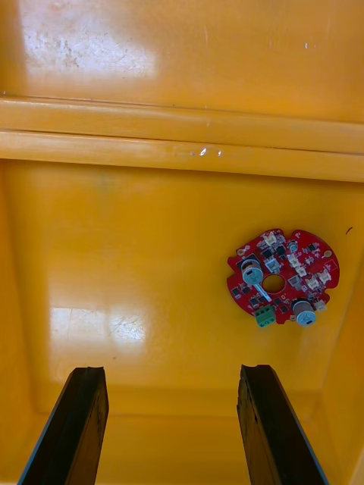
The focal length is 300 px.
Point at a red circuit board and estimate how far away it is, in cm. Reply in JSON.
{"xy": [311, 267], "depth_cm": 24.6}
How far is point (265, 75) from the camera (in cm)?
20.7
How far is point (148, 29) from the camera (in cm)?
19.6
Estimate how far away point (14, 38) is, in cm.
19.6
